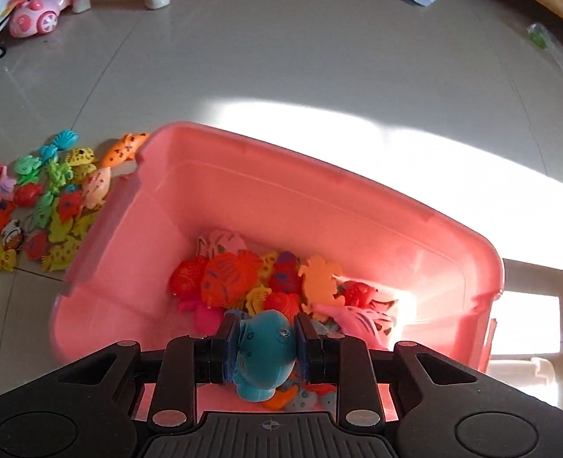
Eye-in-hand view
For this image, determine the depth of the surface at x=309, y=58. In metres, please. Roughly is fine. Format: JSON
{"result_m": 0.48}
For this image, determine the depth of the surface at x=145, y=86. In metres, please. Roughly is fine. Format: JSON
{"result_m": 0.44}
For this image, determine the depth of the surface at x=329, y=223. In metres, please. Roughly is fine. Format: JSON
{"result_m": 0.26}
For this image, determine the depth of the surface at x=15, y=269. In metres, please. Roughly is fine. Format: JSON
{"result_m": 0.33}
